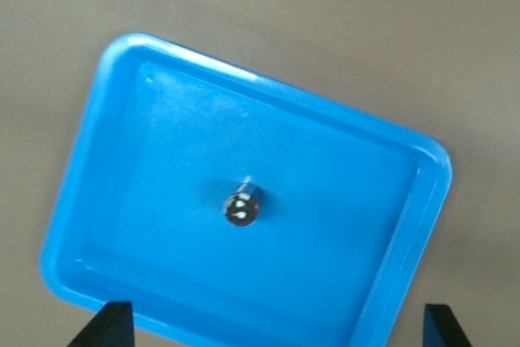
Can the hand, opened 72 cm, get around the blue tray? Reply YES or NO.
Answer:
YES
